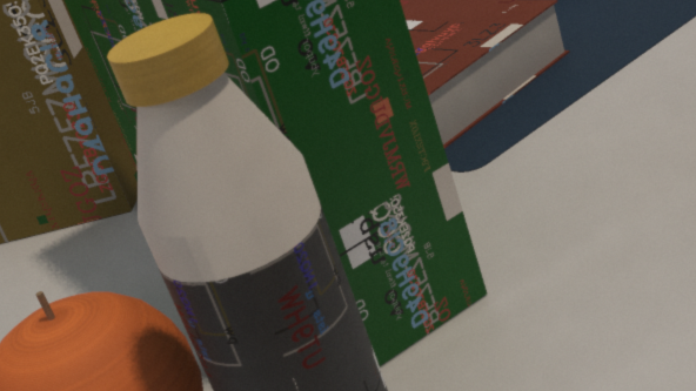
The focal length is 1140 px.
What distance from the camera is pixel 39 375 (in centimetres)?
35.4

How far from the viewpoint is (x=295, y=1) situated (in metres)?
0.36

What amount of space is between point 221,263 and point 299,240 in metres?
0.02

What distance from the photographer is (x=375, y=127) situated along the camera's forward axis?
388mm

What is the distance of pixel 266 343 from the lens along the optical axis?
32.0 cm

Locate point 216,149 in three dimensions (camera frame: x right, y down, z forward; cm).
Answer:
(-3.5, -1.2, 30.3)

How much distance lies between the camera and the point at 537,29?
59.0cm

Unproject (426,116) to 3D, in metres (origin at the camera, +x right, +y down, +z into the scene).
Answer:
(0.027, -0.027, 0.399)

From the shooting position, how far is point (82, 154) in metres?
0.59

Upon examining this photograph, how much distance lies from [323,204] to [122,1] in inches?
4.41

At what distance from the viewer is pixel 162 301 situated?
0.51 m

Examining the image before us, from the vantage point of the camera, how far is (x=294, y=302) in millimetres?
318

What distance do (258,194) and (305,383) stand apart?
6.0 centimetres

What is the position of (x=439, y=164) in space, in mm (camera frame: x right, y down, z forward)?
(32, -11, 407)

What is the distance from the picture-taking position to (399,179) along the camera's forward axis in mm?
399
